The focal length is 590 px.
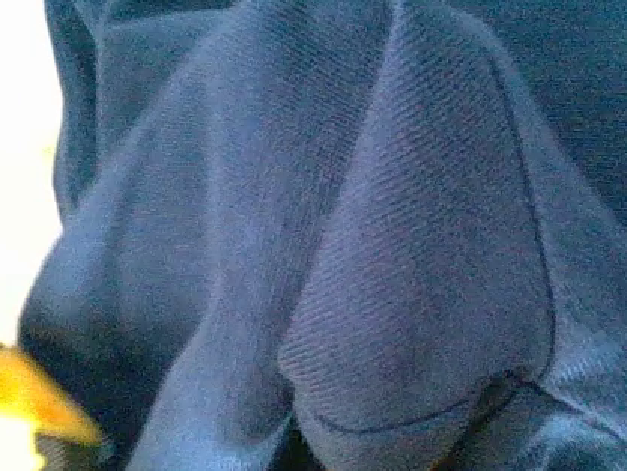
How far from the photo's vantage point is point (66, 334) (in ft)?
0.489

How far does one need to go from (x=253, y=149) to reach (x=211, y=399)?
1.46 inches

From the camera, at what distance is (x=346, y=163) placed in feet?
0.250

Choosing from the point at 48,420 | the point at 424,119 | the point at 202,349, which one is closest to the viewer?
the point at 424,119

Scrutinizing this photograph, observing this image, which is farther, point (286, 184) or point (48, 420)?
point (48, 420)

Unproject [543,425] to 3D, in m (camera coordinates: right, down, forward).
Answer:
(0.033, 0.027, 0.081)

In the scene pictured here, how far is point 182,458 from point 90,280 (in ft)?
0.201

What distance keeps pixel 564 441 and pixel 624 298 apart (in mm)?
23

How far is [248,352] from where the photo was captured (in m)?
0.083

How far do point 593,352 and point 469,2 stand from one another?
7.4 centimetres

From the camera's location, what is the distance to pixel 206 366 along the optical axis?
8.9cm

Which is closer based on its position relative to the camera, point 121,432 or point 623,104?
point 623,104

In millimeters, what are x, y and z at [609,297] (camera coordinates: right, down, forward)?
(42, 9, 81)

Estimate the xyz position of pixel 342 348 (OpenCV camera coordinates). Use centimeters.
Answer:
(0.3, 1.3, 7.0)

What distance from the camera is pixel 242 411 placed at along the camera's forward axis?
0.278 ft

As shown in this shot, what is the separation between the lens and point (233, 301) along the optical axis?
0.084 meters

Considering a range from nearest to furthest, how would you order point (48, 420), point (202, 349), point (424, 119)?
1. point (424, 119)
2. point (202, 349)
3. point (48, 420)

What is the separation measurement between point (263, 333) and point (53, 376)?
0.100 m

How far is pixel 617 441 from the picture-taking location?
0.270 feet

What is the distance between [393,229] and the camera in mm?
69

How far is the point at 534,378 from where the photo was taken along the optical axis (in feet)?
0.262

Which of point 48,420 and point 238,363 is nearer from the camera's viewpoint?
point 238,363

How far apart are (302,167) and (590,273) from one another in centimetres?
4.2
